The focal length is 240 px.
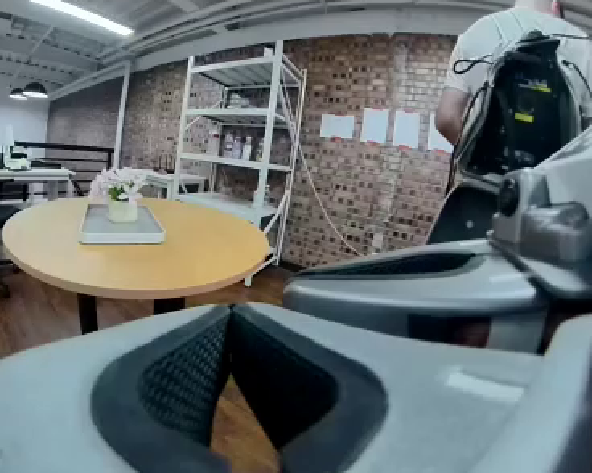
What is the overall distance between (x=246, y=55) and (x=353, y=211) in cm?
205.1

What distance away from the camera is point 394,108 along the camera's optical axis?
74.98 inches

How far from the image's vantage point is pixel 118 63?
8.798ft

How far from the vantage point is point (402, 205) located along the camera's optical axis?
6.766ft

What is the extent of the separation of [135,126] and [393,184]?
366.4cm

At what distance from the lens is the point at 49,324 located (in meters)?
0.944

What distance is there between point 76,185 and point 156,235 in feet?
3.956

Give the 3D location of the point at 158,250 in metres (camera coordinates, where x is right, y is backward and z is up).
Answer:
(-0.394, -0.635, -0.051)

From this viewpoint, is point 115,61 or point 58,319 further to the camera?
point 115,61

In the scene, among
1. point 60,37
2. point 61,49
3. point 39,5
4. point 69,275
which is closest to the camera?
point 69,275

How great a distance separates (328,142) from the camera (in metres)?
2.141

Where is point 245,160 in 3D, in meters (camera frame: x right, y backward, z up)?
(-0.402, -1.888, 0.625)

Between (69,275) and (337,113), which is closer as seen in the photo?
(69,275)

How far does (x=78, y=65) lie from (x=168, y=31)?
2642mm

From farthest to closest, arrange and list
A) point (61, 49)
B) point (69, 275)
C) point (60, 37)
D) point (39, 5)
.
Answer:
point (61, 49) > point (60, 37) > point (39, 5) > point (69, 275)

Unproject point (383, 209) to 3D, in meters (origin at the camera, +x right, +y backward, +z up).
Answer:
(0.760, -2.122, 0.213)

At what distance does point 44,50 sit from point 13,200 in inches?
112.56

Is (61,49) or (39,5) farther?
(61,49)

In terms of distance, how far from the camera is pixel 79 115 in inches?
136.75

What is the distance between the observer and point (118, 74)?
2879 mm

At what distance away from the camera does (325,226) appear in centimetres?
231.4

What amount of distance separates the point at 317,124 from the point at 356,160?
1.594 feet

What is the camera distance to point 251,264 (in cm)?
70.6
